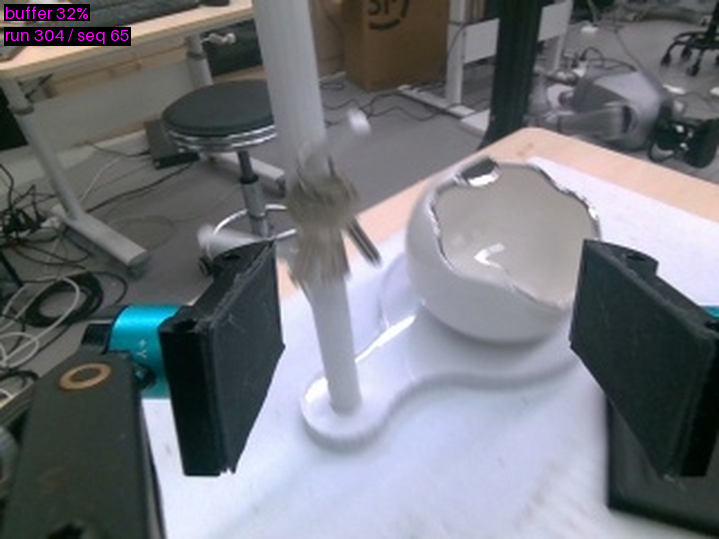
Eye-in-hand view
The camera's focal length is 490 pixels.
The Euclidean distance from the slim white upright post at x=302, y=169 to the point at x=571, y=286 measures 0.7 ft.
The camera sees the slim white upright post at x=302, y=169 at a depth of 0.7 ft.
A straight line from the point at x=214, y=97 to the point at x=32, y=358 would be 2.6 ft long.
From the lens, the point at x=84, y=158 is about 7.0 ft away.
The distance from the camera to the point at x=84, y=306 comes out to 4.6 ft.
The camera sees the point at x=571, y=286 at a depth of 1.1 ft.
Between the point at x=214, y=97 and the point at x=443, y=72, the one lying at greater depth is the point at x=443, y=72.
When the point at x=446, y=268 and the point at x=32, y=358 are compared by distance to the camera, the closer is the point at x=446, y=268.
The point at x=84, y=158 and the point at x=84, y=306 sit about 3.4 ft from each other.
